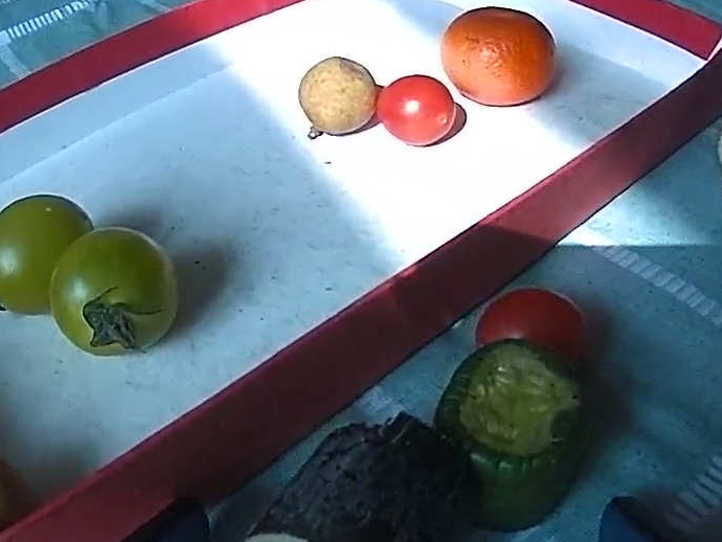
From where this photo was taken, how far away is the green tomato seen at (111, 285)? Approximately 0.18m
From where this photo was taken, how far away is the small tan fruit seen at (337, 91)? Approximately 0.26m
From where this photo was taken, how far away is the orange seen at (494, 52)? Approximately 0.27m
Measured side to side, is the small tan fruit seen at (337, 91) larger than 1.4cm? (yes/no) Yes
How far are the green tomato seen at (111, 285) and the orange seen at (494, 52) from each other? Approximately 0.16m
